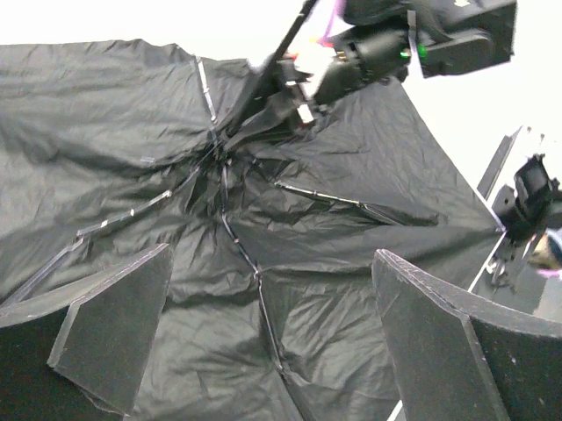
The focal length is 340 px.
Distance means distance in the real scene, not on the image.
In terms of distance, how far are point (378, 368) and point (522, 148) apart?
57.4cm

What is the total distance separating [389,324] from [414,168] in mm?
559

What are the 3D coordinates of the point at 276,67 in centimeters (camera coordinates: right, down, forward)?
(-0.6, -12.6, 29.3)

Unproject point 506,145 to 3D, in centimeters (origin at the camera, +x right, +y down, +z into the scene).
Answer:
(46.2, -14.4, 70.6)

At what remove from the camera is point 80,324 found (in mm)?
82

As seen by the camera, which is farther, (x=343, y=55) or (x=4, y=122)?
(x=4, y=122)

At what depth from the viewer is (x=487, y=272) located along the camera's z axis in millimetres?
523

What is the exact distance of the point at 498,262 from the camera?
0.533 meters

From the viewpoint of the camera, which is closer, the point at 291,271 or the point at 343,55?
the point at 343,55

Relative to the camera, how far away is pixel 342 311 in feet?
1.515

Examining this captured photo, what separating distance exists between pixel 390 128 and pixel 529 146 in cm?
30.8

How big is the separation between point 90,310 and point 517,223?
0.628m

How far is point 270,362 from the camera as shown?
41.4cm

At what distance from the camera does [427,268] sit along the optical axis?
1.697 ft

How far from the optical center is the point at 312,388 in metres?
0.406

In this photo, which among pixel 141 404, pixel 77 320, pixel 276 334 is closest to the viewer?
pixel 77 320

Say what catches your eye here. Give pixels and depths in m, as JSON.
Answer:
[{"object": "black fabric", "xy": [264, 219], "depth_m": 0.522}]

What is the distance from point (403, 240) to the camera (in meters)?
0.538
